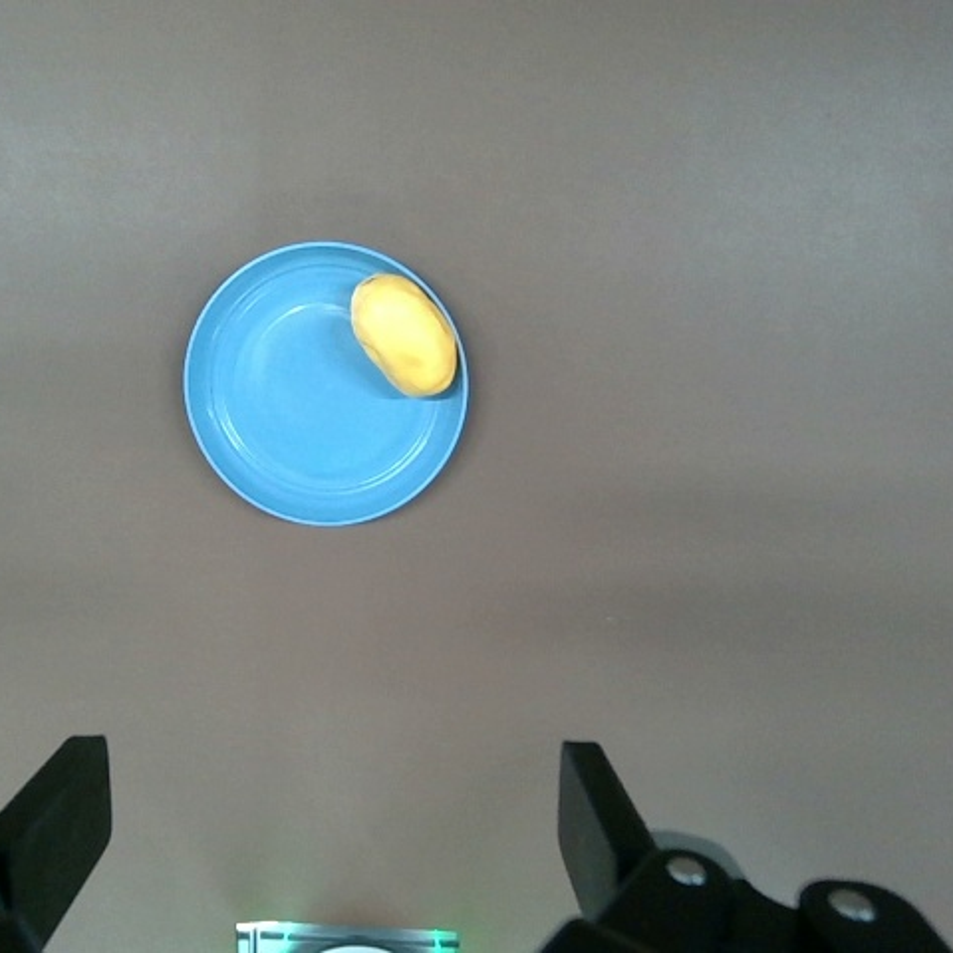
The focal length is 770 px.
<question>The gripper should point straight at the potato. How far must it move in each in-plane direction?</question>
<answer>2.0cm to the right; 11.8cm up</answer>
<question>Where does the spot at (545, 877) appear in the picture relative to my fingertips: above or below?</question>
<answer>below</answer>
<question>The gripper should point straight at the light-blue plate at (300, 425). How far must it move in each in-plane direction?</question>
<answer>5.2cm to the left; 5.2cm up</answer>
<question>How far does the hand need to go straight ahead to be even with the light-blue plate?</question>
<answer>approximately 41.0cm</answer>
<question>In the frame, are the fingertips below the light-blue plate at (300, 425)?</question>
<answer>yes</answer>
